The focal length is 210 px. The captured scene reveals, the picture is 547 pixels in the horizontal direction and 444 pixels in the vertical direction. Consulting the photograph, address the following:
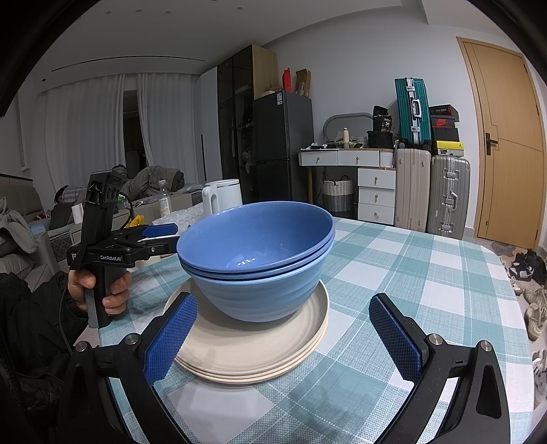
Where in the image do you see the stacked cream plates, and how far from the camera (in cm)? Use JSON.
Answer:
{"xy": [253, 355], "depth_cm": 20.6}

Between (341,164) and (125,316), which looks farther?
(341,164)

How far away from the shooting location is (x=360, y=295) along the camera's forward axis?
1.034ft

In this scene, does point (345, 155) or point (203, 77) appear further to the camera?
point (203, 77)

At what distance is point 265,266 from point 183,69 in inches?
172.89

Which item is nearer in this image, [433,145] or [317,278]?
[317,278]

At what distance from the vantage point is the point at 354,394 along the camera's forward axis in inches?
6.13

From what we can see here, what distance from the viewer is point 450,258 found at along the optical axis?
1.263 feet

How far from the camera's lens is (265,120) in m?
2.428

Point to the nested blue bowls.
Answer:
[256, 260]

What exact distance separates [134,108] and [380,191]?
407.8cm

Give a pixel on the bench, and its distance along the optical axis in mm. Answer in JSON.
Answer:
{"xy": [410, 273], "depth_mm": 354}

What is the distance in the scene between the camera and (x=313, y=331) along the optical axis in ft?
0.763

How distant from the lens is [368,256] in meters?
0.440

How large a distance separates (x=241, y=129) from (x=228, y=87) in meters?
0.872

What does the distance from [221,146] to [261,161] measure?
109.3 centimetres

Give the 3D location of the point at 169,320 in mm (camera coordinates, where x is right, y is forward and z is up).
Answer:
(-51, 79, -38)

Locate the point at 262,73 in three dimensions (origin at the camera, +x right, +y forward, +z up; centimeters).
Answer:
(-31.3, 240.3, 239.5)

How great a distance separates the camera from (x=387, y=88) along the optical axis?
1863 mm

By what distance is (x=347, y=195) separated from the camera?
221.3 cm
